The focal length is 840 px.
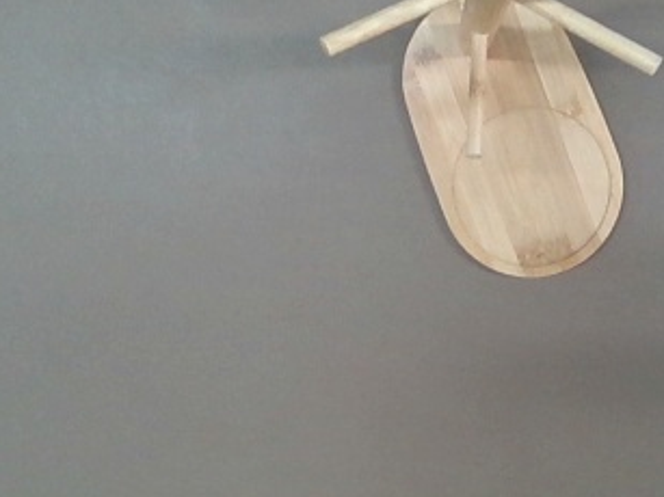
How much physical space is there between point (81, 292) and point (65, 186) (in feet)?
0.27

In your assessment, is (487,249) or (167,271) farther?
(167,271)

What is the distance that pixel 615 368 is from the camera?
0.63 meters

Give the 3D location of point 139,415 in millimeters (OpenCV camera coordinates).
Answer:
(-148, 131, 682)

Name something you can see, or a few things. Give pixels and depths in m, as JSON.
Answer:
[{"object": "rack", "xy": [513, 132], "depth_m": 0.613}]

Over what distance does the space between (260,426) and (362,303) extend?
4.99 inches

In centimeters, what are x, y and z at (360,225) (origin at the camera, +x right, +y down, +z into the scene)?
(2.3, -1.7, 64.5)

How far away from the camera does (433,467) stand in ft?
2.16

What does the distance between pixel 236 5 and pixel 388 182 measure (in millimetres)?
172

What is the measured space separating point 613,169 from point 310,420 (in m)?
0.30

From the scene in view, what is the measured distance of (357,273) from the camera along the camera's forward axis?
0.65 m

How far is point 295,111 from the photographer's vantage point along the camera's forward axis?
0.64 meters

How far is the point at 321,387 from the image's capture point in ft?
2.17

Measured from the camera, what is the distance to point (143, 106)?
0.65 m

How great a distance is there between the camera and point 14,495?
2.298ft

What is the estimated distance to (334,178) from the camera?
0.64 meters

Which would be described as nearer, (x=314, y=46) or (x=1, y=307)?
(x=314, y=46)
